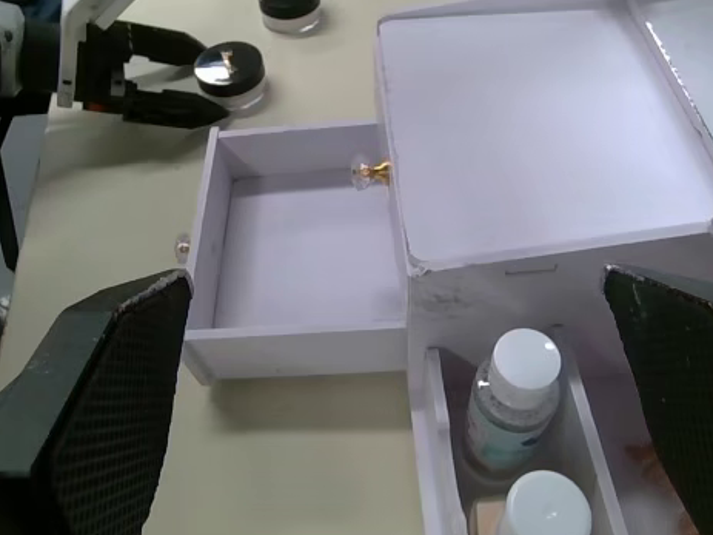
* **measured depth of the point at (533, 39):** 30.0 centimeters
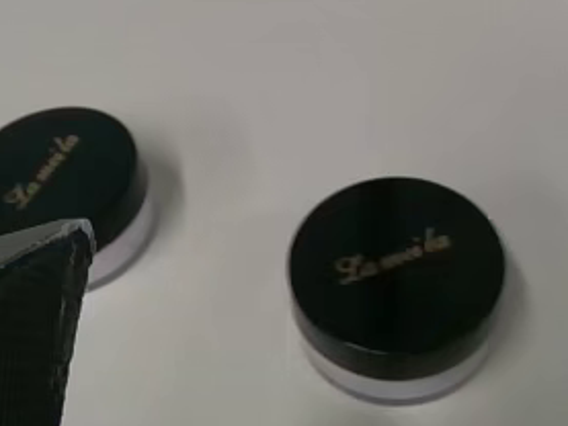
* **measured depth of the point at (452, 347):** 18.8 centimeters
